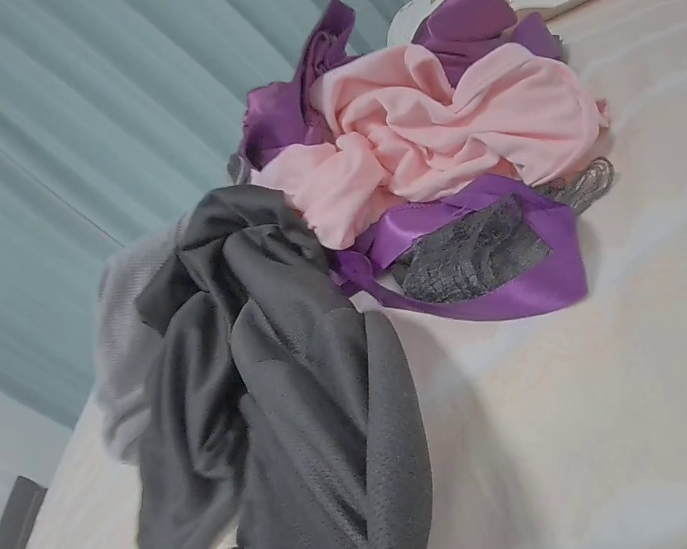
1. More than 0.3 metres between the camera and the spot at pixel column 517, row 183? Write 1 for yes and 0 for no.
0
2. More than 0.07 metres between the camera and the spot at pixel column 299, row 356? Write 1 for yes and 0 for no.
1
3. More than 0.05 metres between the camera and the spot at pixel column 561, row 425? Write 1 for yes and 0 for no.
1
